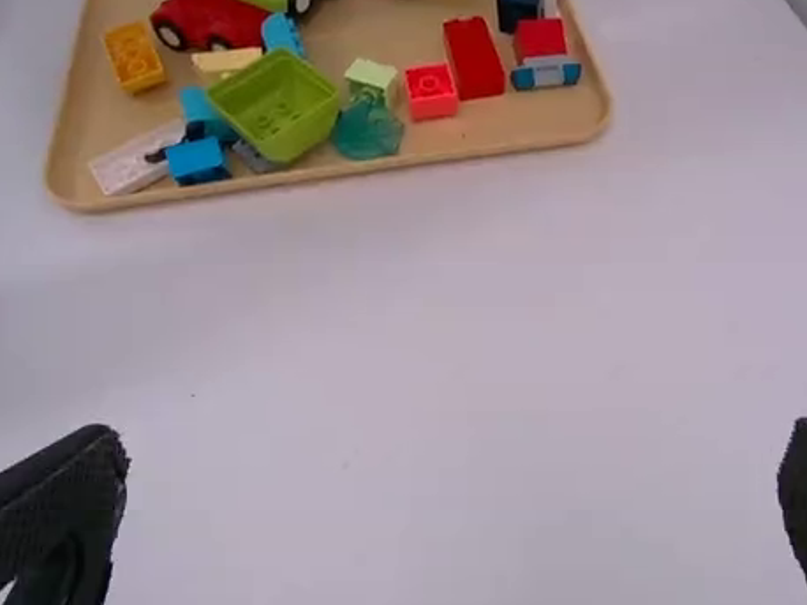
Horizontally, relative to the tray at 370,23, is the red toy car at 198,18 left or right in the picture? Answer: left
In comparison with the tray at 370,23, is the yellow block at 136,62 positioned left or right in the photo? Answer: left
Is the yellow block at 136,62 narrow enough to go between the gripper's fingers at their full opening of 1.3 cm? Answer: no
